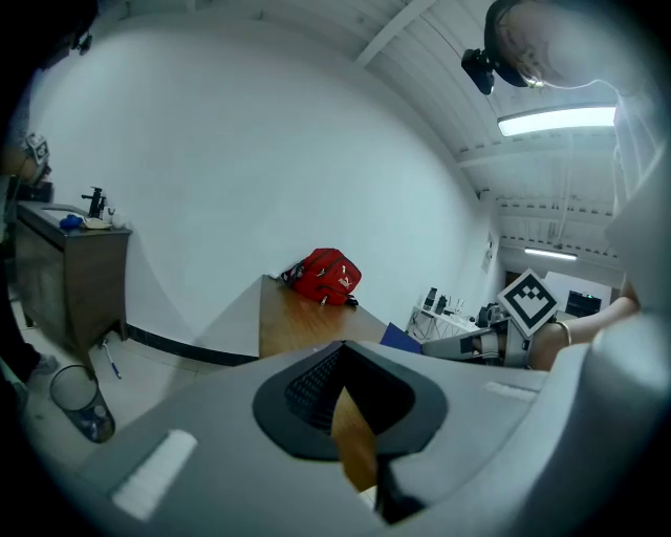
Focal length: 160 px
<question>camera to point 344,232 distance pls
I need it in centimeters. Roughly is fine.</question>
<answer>109 cm</answer>
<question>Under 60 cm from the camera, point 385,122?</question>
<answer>no</answer>
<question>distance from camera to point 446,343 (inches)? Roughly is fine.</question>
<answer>7 in</answer>
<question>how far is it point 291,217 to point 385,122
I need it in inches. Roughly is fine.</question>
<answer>46 in</answer>
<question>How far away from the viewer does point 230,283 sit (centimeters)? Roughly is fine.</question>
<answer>83 cm</answer>
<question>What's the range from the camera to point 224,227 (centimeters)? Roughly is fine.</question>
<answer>77 cm</answer>
